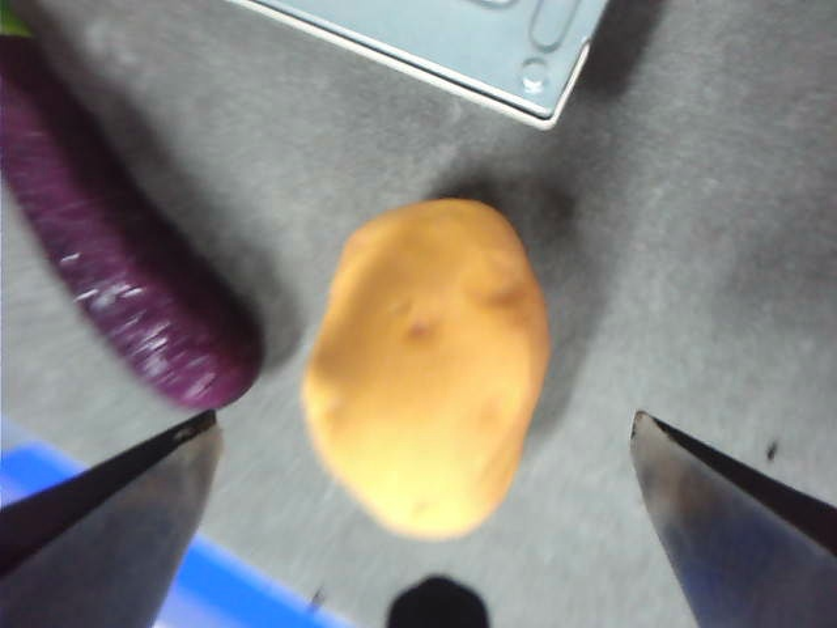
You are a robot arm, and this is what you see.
### Tell me the horizontal and vertical moves to align the end effector with the potato. (in m)
Right: 0.000m; up: 0.011m

